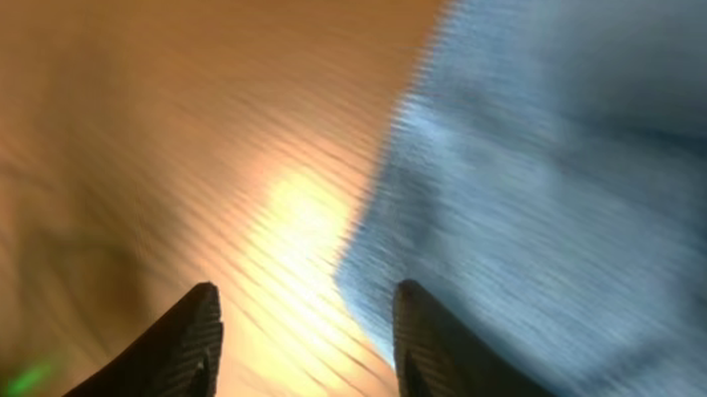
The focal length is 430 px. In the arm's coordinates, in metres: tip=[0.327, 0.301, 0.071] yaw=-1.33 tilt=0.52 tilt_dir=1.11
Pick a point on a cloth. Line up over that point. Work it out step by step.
Cloth: at (549, 209)
Going straight down, the gripper lands at: (386, 225)
Gap right in the image ≈ 0.055 m
Gap up in the image ≈ 0.012 m
Image right, in the arm's axes = (cos(yaw), sin(yaw)) = (cos(-1.33), sin(-1.33)) = (0.238, -0.971)
Image up, in the arm's axes = (-sin(yaw), cos(yaw)) = (0.971, 0.238)
Move = gap right × image right + gap up × image up = 0.055 × (0.238, -0.971) + 0.012 × (0.971, 0.238) = (0.025, -0.051) m
Target = tip + move = (0.327, 0.301) + (0.025, -0.051) = (0.352, 0.250) m
Distance to move = √(0.025² + (-0.051)²) = 0.057 m
Lined up already (within 0.02 m)? 0.057 ≥ 0.02, so no
